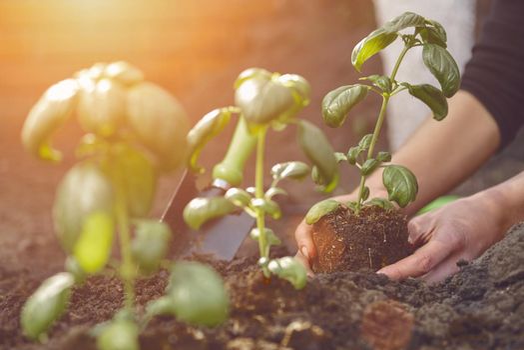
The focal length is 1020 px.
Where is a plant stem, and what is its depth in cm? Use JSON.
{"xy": [379, 125], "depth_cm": 105.7}
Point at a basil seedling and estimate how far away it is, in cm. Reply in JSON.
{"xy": [115, 196], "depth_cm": 76.9}
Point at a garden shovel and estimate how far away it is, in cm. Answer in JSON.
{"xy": [222, 227], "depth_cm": 136.3}
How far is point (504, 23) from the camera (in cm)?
153.6
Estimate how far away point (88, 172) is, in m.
0.766
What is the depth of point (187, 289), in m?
0.770
